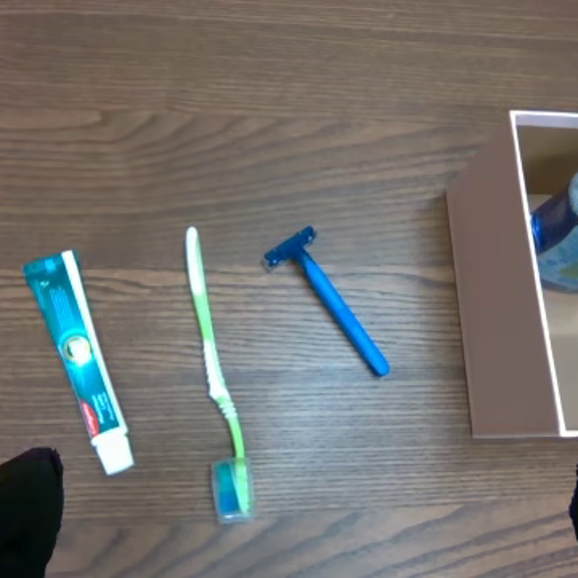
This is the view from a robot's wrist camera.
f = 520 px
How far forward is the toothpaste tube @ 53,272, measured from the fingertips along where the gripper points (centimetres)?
The toothpaste tube @ 53,272 is 23.4 cm ahead.
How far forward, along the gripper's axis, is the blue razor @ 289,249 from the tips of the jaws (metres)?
About 0.262 m.
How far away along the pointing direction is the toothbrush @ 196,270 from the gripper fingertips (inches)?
9.7 in forward.
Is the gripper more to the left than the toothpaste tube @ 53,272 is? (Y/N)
N
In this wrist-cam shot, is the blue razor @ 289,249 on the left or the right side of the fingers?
Left, as far as I can tell.
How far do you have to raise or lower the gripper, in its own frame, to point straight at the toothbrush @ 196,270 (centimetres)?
The up/down offset of the toothbrush @ 196,270 from the tool axis, in gripper coordinates, is 6.9 cm down.
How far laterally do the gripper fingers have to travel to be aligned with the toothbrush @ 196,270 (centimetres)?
Close to 8.3 cm to the left.
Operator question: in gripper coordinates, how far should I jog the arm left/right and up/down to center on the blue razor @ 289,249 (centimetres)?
To center the blue razor @ 289,249 on the tool axis, the gripper moves 2.1 cm to the left and 6.0 cm down.
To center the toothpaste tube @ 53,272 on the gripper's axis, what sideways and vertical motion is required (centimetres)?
Move the gripper 17.2 cm to the left and 6.4 cm down.
